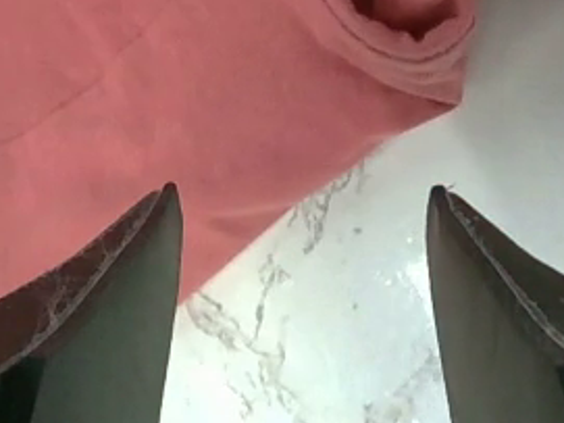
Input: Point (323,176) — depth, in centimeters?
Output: 22.7 centimeters
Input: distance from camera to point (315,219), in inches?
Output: 9.1 inches
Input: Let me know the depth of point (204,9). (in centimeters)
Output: 24.0 centimeters
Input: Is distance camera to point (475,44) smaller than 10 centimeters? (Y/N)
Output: N
